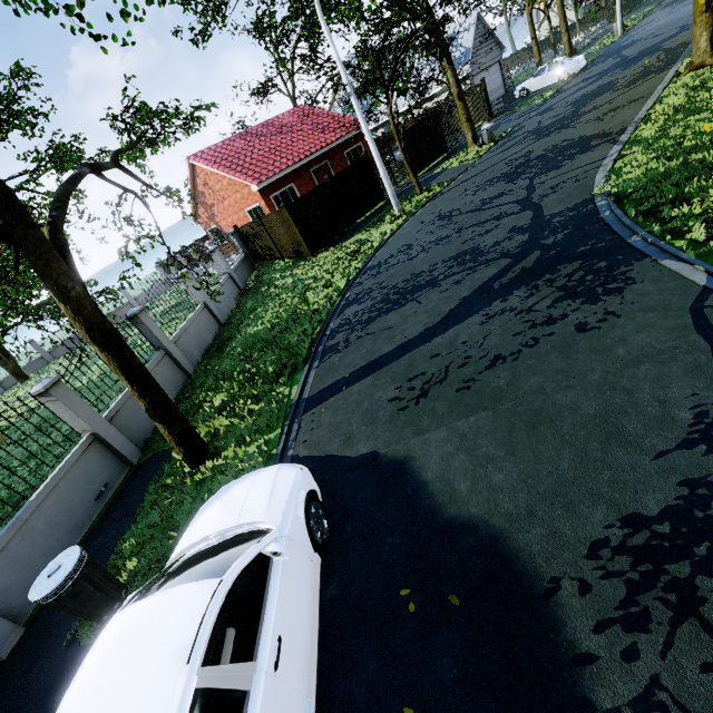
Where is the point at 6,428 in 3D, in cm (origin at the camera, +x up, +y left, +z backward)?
(-334, 1626, -1655)

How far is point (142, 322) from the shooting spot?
1045 cm

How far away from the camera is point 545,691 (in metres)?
2.57

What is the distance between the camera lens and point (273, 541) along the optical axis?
3.50 metres

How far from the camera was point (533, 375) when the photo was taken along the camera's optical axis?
4977mm

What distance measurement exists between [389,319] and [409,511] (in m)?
5.00

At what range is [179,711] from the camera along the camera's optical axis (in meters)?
2.21

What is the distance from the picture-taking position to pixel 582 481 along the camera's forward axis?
3580mm

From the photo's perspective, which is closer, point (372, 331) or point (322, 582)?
point (322, 582)

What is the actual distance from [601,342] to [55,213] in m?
9.01

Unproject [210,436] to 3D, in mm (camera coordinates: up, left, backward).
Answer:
(-1709, 3143, -7648)

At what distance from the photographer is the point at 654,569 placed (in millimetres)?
2816

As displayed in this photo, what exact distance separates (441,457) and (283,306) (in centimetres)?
934

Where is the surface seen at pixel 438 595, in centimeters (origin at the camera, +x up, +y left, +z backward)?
(-226, -77, -337)

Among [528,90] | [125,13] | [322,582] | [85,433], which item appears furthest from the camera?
[528,90]

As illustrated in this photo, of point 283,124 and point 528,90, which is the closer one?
point 283,124

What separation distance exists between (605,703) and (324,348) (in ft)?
24.1

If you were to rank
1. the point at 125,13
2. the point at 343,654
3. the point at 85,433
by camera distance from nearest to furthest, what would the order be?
the point at 343,654 → the point at 125,13 → the point at 85,433

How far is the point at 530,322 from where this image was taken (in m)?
5.93

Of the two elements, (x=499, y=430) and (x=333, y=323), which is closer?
(x=499, y=430)

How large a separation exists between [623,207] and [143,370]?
10124mm

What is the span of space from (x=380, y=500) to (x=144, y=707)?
2802 mm

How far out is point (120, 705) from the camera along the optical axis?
7.79ft
